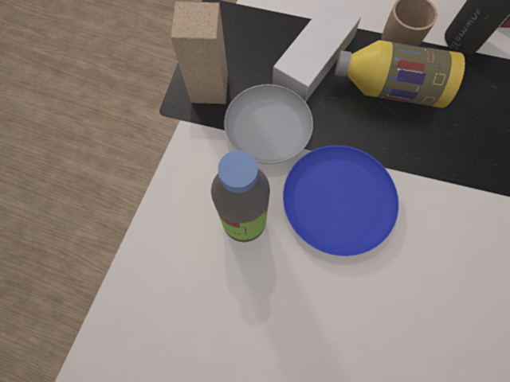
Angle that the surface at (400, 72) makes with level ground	38 degrees
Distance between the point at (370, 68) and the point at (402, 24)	3.3 in
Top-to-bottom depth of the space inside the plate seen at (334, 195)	0.4 in
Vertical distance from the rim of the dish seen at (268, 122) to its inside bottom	0.6 in
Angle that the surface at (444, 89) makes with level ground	58 degrees
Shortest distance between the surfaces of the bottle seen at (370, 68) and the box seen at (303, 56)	0.2 in
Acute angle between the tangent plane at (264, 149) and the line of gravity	90 degrees
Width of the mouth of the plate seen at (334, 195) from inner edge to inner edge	5.3 in
